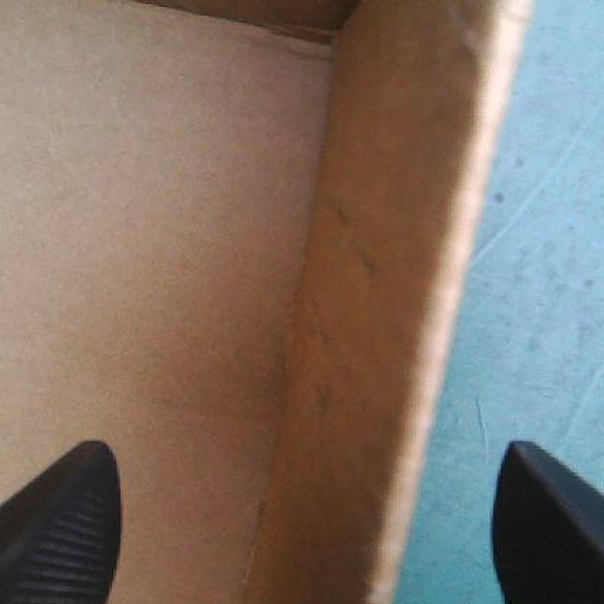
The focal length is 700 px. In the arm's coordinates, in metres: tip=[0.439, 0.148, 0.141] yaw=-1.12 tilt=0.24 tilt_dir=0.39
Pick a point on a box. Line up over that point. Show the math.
Box: pixel (170, 234)
Where the gripper would land: (299, 414)
Error right in the image ≈ -0.032 m
Error up in the image ≈ 0.042 m
Image right, in the arm's axes = (cos(yaw), sin(yaw)) = (cos(-1.12), sin(-1.12)) = (0.436, -0.900)
Image up, in the arm's axes = (-sin(yaw), cos(yaw)) = (0.900, 0.436)
Move = error right × image right + error up × image up = -0.032 × (0.436, -0.900) + 0.042 × (0.900, 0.436) = (0.024, 0.047) m
Goal = tip + move = (0.439, 0.148) + (0.024, 0.047) = (0.463, 0.195) m
Distance to move = √(0.024² + 0.047²) = 0.053 m
Lined up already (within 0.02 m)? 0.053 ≥ 0.02, so no
